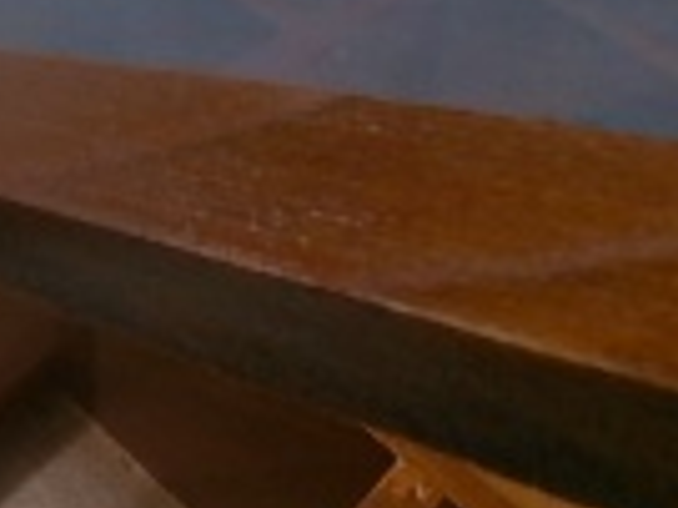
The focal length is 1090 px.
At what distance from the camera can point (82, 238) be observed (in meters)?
0.076

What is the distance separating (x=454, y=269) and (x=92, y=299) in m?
0.027

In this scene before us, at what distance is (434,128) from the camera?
0.266 ft

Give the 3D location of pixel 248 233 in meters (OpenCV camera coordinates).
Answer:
(-0.006, -0.001, 0.071)

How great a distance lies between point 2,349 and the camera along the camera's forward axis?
17.3cm

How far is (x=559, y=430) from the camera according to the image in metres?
0.062

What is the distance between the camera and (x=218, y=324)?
0.072m

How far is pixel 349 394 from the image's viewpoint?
0.069m

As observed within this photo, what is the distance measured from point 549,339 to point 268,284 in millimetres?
17

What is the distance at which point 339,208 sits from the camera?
0.073 m

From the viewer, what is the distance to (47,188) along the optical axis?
79mm

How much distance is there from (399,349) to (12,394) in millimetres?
142

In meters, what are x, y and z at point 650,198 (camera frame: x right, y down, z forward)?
(0.018, -0.004, 0.071)

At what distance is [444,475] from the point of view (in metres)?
0.159

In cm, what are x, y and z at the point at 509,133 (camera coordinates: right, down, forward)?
(1.1, -0.8, 8.0)
